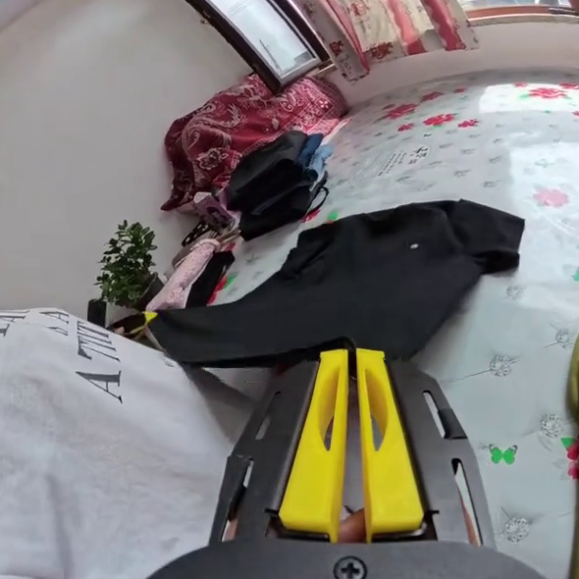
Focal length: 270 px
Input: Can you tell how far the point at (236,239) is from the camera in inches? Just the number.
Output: 54.0
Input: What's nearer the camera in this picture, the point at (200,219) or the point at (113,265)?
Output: point at (113,265)
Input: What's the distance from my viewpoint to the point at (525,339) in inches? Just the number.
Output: 12.2
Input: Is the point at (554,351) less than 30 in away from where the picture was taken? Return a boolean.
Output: true
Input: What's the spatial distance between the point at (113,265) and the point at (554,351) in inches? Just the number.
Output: 64.3
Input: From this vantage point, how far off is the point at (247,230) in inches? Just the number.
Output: 46.9
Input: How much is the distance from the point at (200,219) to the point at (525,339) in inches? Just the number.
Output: 77.1
